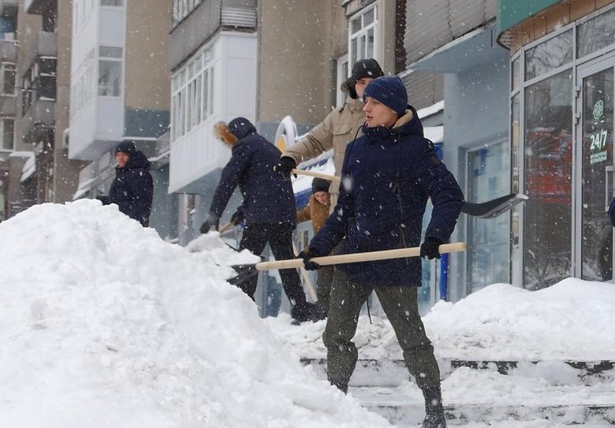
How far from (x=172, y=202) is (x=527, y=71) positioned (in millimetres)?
31002

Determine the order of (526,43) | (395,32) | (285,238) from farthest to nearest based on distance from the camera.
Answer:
(395,32) > (526,43) > (285,238)

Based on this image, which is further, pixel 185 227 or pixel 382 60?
pixel 185 227

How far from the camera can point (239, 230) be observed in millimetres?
33186

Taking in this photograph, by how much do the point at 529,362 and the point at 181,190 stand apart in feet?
93.0

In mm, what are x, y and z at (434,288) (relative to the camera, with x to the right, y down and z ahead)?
(1672, 990, 23257)

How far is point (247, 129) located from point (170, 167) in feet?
82.2

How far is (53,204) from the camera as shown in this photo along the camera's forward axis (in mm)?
7456

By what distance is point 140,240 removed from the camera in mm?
7279

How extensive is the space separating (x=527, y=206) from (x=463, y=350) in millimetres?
7726

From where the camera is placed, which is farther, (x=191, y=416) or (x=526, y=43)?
(x=526, y=43)

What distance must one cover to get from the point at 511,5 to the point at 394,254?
420 inches

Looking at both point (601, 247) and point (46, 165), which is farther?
point (46, 165)

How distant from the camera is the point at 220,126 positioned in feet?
43.9

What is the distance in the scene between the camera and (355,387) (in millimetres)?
10100

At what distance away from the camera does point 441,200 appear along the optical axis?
7633 mm

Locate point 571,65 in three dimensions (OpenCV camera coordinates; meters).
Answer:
(2.58, -1.45, 17.20)

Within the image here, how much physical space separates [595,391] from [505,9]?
886cm

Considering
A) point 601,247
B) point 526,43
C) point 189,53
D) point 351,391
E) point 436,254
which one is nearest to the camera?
point 436,254

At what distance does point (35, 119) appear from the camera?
70855mm

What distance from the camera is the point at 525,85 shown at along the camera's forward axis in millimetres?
18713

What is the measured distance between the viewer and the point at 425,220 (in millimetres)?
23233

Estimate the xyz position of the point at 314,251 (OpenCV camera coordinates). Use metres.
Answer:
(0.03, 0.18, 8.41)
